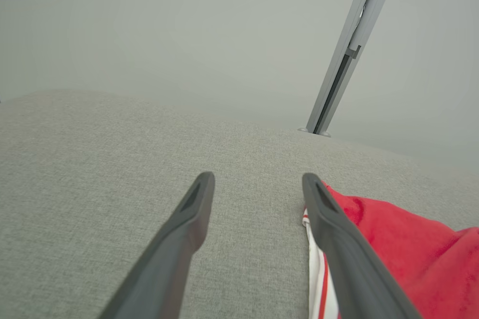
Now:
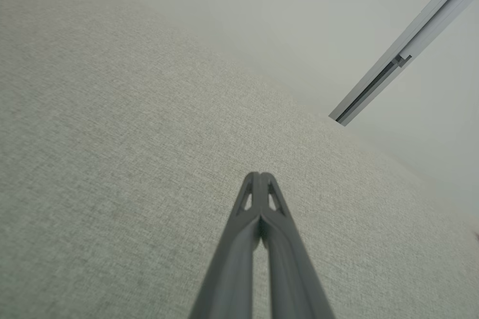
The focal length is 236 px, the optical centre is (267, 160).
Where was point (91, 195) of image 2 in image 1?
[44, 301]
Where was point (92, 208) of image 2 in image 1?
[46, 314]
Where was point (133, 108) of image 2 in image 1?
[81, 199]
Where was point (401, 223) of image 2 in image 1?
hidden
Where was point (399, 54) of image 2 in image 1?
[349, 47]
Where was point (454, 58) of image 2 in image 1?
[402, 32]
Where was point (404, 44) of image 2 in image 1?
[349, 37]
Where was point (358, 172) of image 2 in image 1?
[332, 178]
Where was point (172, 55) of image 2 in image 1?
[120, 131]
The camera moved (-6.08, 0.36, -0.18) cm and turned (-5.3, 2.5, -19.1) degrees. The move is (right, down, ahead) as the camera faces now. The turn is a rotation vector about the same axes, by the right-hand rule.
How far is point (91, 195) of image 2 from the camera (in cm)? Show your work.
Same point in image 1: (44, 301)
Lens distortion: too large to triangulate
Estimated depth ≈ 14.2 cm
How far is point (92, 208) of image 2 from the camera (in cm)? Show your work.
Same point in image 1: (46, 314)
Lens distortion: too large to triangulate
Estimated depth ≈ 13.8 cm
